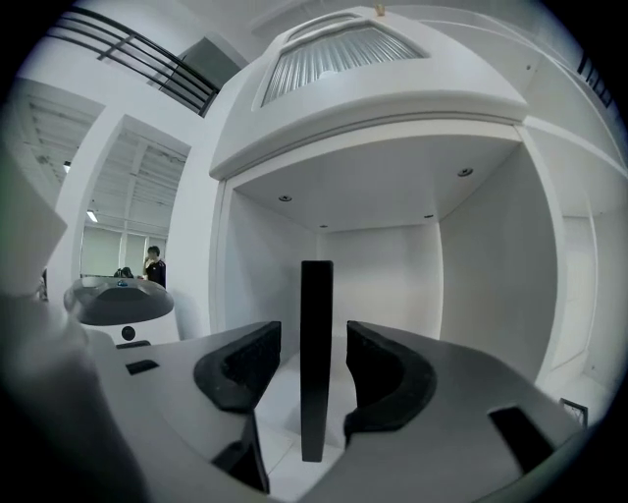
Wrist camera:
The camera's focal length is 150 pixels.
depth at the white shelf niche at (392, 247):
11 inches.
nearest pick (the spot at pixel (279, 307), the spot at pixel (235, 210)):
The spot at pixel (235, 210).
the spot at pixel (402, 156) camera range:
4 inches.
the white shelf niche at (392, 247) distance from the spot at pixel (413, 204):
5 inches.
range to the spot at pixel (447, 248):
8 inches.
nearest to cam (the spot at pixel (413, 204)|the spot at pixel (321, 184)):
The spot at pixel (321, 184).
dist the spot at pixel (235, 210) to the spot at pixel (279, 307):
5 inches.
